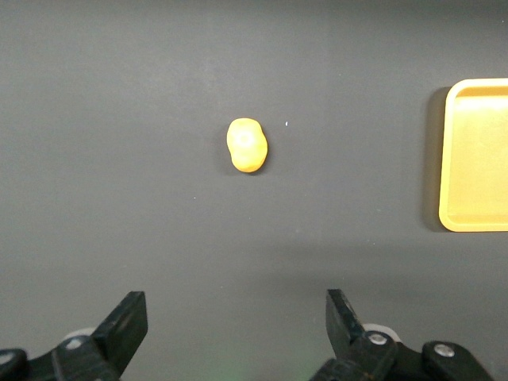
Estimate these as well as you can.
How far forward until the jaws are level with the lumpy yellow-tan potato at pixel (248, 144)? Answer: About 36.2 cm.
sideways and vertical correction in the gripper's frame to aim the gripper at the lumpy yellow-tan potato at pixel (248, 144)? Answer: 0.4 cm left; 11.3 cm up.
